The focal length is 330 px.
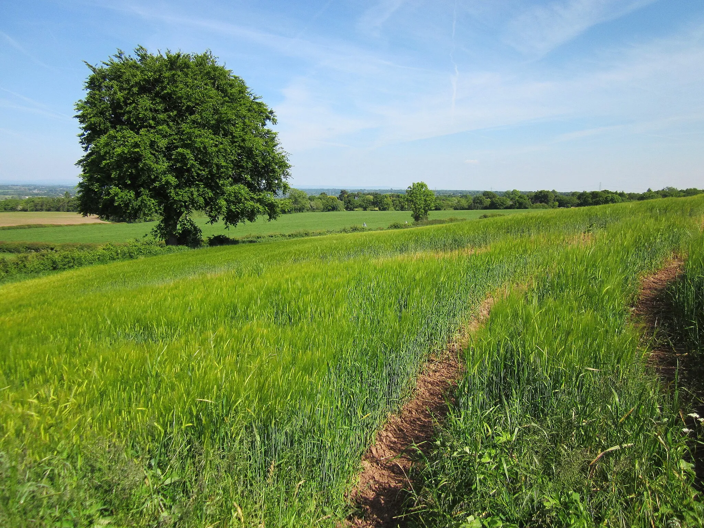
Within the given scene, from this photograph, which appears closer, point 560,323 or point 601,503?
point 601,503

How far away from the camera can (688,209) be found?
36.3 ft

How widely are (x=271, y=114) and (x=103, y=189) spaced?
15007mm

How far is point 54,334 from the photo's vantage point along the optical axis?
4.09m

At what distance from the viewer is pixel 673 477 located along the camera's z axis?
6.05 ft

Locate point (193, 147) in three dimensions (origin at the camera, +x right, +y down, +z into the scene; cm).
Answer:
(-1067, -781, 2192)

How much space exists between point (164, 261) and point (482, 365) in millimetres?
17994

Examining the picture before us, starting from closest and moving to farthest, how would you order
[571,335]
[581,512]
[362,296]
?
1. [581,512]
2. [571,335]
3. [362,296]

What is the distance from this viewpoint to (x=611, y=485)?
1.82m

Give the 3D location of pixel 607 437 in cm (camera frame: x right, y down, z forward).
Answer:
(169, 114, 215)

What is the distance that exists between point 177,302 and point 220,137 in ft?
70.1

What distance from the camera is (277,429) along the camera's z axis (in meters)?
2.29

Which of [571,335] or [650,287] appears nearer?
[571,335]

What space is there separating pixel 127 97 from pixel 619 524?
28711mm

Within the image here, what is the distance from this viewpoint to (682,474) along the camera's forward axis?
182cm

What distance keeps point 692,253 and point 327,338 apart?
18.3 feet

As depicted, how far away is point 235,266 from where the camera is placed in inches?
450

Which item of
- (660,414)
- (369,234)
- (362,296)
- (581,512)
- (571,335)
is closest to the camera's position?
(581,512)

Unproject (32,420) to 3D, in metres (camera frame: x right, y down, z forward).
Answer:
(-2.01, 0.98, 2.05)

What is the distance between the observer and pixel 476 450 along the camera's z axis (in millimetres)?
2129

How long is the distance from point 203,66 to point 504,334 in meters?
30.5

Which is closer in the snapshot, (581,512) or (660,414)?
(581,512)

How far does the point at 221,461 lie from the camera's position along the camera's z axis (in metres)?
1.94
